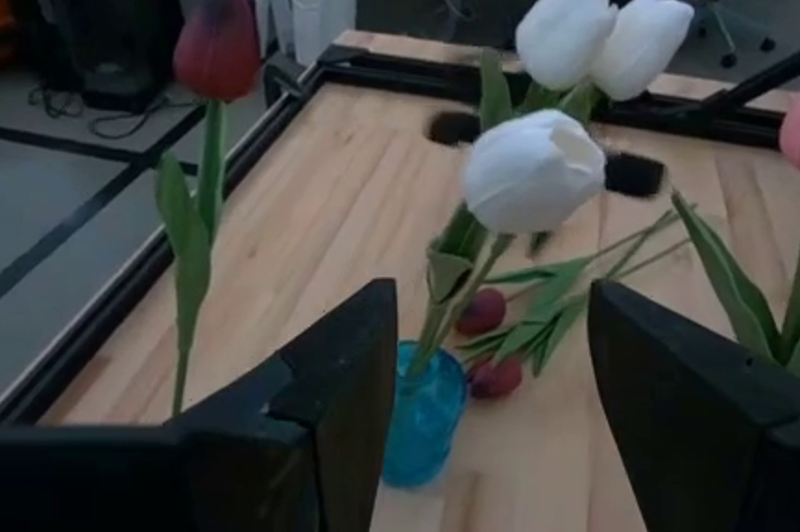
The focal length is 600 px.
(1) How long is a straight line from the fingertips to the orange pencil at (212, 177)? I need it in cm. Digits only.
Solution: No orange pencil in this image.
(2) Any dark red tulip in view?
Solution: Yes.
